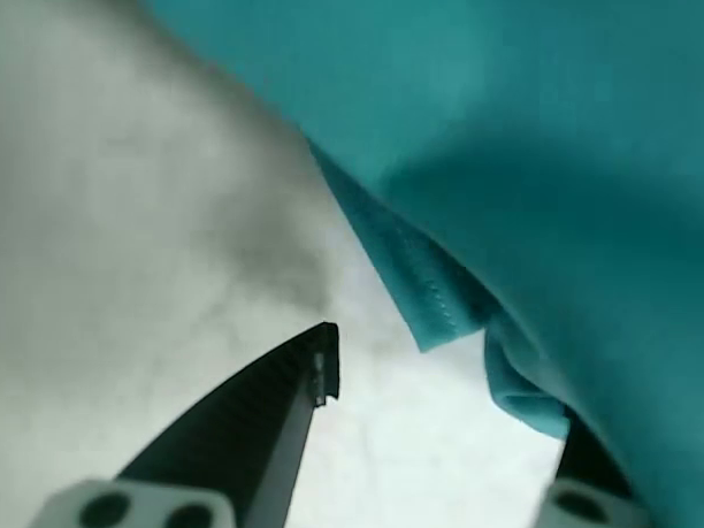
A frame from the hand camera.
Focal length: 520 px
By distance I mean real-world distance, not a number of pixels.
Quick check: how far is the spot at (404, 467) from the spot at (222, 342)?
~6.4 cm
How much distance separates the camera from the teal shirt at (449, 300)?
~12.2 cm
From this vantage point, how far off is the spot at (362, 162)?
~10.5 cm
